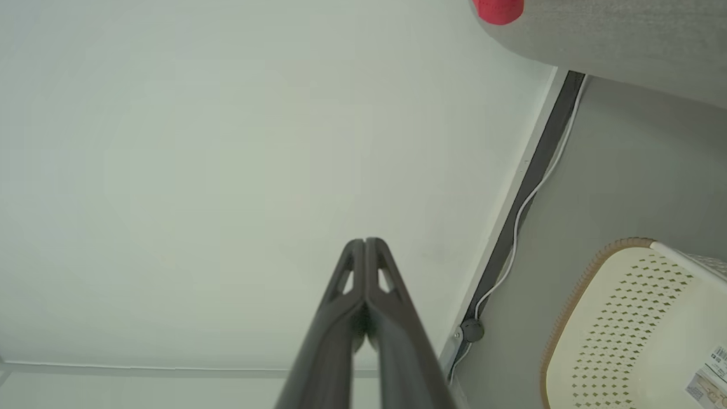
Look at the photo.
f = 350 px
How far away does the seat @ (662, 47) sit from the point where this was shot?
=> approx. 0.184 metres
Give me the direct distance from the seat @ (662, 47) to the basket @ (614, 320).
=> approx. 0.353 metres
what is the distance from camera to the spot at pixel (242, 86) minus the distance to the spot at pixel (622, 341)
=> approx. 0.115 metres
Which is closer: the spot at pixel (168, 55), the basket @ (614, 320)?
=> the basket @ (614, 320)
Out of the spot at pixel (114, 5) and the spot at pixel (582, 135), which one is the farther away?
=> the spot at pixel (582, 135)
